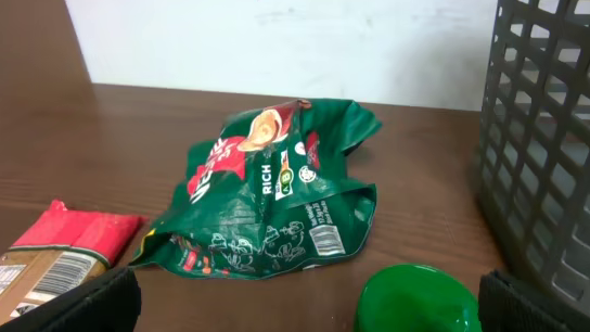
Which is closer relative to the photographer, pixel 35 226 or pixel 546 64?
pixel 546 64

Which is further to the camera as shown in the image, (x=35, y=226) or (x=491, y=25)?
(x=491, y=25)

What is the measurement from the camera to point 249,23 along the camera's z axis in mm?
581

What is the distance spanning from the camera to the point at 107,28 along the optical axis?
0.643 m

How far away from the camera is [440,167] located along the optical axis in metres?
0.439

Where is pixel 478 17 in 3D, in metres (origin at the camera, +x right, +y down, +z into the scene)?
(0.269, -0.216, 0.499)

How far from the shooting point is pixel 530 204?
0.251 meters

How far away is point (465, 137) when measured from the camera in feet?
1.648

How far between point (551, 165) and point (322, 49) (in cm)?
42.3

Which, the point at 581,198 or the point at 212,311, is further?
the point at 212,311

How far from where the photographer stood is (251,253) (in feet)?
0.898

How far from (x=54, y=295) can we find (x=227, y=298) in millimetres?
125

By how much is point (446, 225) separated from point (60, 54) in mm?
690

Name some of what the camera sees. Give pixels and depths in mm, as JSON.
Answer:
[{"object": "green round cup", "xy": [420, 314], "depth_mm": 182}]

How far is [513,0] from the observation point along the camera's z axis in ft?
0.860

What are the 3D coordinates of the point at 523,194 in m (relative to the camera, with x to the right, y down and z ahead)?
(0.179, 0.023, 0.268)

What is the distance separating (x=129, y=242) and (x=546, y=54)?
0.370 m

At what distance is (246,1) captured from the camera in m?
0.562
